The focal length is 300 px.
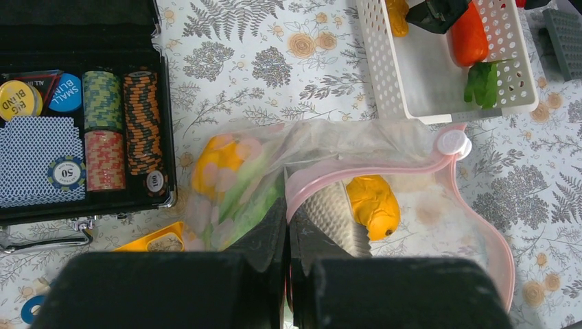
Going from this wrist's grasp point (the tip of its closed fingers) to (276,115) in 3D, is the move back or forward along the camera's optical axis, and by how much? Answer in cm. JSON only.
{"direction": "forward", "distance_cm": 27.4}

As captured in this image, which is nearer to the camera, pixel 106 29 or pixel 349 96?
pixel 106 29

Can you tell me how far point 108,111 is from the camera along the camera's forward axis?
0.343 m

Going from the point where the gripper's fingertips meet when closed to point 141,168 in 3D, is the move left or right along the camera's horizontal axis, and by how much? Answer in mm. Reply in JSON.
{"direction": "left", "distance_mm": 173}

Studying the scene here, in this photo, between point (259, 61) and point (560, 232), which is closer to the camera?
point (259, 61)

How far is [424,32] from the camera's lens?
0.481 metres

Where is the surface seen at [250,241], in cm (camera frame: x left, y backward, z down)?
(1.3, -8.9, 2.2)

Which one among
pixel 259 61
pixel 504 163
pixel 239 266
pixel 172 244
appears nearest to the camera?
pixel 239 266

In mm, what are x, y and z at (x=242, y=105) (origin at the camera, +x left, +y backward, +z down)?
(70, -416, -87)

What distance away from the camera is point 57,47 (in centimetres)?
35.0

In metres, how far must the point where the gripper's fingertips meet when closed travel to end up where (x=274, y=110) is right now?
0.293

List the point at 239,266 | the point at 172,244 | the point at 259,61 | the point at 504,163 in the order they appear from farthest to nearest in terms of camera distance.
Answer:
the point at 504,163, the point at 259,61, the point at 172,244, the point at 239,266

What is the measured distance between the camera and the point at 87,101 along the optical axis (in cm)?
33.8

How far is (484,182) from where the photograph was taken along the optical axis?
470 millimetres

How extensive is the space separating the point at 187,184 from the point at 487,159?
1.529 feet

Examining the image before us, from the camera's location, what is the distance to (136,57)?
36.1 cm

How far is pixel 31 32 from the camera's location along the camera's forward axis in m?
0.344

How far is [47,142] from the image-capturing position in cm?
34.0

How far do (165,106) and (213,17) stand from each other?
161 mm

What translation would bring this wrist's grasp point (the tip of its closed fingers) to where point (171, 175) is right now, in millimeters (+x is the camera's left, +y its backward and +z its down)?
(145, -207, -10)

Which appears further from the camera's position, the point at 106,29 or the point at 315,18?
the point at 315,18

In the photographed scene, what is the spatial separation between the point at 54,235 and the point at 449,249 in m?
0.536

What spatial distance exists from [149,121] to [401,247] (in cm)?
38.1

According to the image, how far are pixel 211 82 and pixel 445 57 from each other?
1.237ft

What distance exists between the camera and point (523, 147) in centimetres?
49.2

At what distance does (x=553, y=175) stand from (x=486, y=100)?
0.671 ft

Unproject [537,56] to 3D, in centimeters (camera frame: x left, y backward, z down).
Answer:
(-43.7, -52.0, -19.8)
